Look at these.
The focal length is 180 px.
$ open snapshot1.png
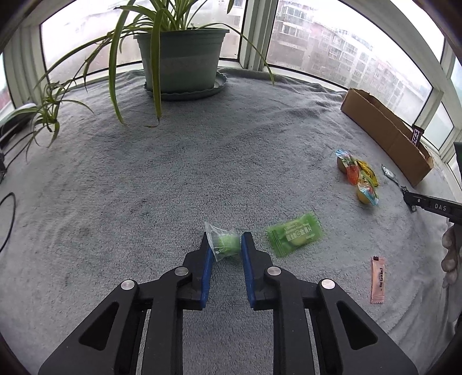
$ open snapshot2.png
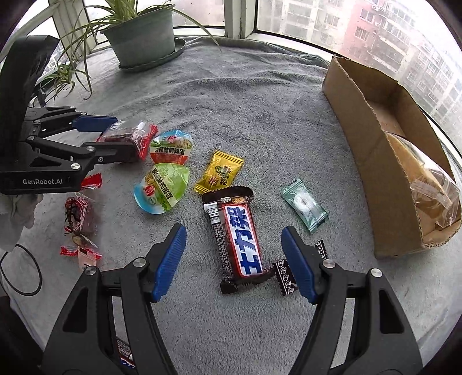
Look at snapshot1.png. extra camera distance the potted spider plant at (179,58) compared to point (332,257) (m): 0.058
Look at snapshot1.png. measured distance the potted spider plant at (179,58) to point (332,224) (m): 0.270
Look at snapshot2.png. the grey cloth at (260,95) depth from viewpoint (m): 0.208
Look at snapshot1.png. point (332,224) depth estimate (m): 0.145
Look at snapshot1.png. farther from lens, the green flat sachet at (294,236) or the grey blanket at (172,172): grey blanket
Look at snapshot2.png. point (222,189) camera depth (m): 0.146
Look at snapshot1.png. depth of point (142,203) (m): 0.138
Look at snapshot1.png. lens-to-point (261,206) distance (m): 0.149
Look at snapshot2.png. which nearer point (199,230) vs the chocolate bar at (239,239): chocolate bar at (239,239)
